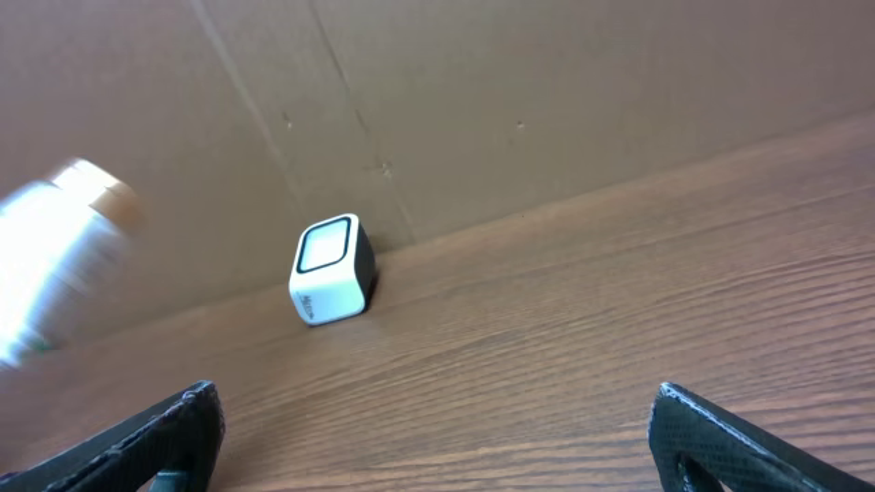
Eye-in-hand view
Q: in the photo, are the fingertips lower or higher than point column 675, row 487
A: higher
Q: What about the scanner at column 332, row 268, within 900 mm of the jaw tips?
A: yes
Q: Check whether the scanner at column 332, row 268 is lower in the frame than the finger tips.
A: no
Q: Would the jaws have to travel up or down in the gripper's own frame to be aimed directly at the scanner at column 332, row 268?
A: down
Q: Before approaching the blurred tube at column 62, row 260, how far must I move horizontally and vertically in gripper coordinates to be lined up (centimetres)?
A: left: 22.7 cm, down: 4.9 cm
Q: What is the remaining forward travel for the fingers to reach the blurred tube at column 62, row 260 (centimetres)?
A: approximately 16.6 cm
